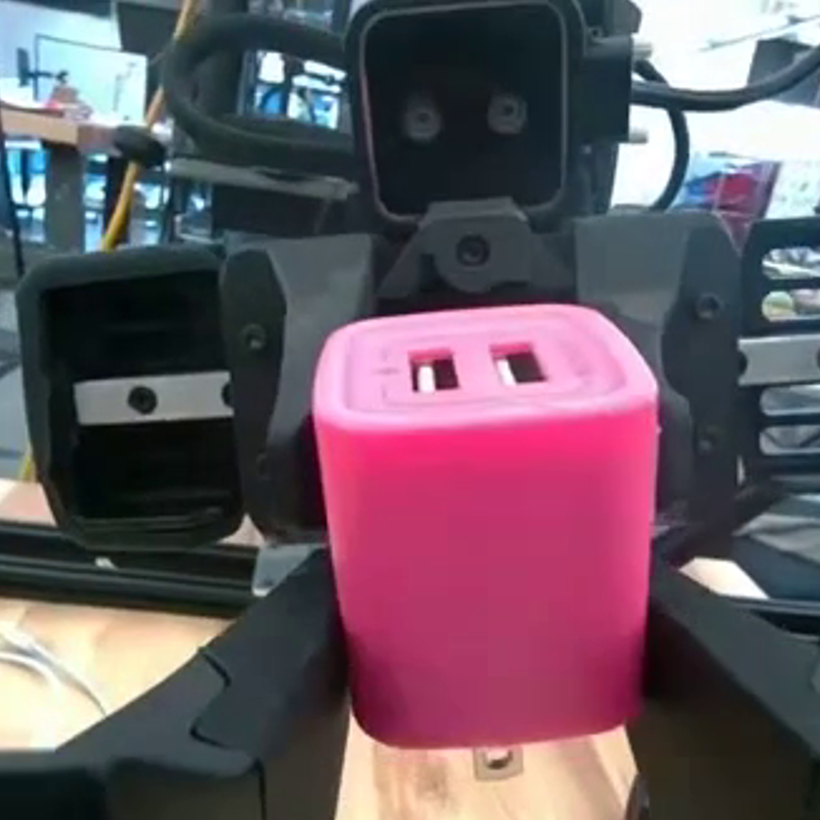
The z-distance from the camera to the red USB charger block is 8.2 centimeters.
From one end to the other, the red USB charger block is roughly 5.3 centimeters.
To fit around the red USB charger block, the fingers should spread 3.4 centimeters.
